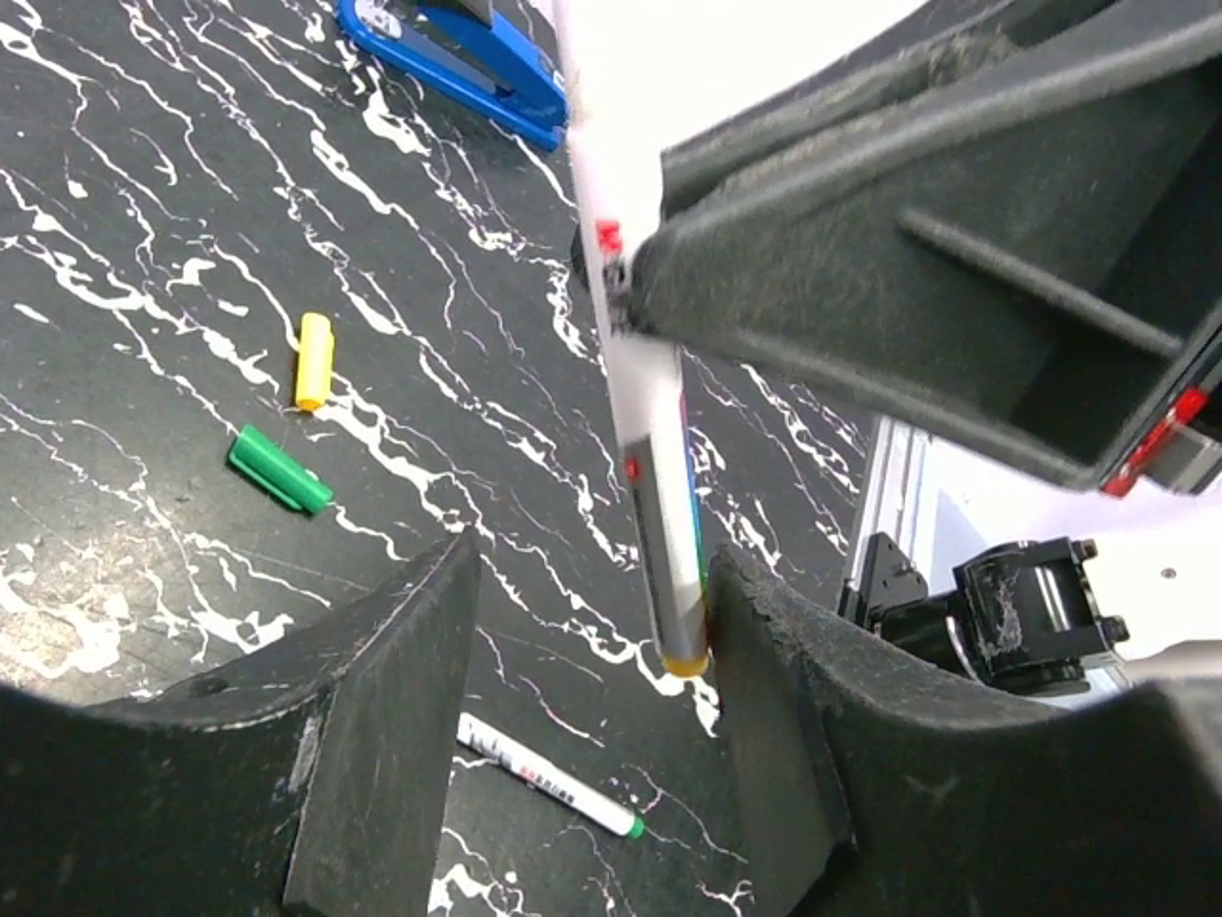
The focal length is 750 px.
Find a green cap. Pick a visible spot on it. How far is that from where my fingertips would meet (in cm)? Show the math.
Where the fingertips would meet: pixel (588, 558), depth ≈ 14.9 cm
Green cap: pixel (256, 457), depth ≈ 27.7 cm
Ahead = object depth − fingertip depth = 27.7 − 14.9 = 12.8 cm
Right of the fingertips ≈ -12.5 cm
Down from the fingertips ≈ -2.1 cm
Total distance = √(ahead² + right² + down²) = √(12.8² + (-12.5)² + (-2.1)²) = 18.0 cm
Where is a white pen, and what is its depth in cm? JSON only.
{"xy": [485, 740], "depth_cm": 29.5}
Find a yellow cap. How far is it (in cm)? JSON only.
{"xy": [316, 354], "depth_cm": 31.1}
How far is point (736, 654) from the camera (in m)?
0.12
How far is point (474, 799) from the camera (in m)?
0.29
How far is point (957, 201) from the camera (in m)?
0.10
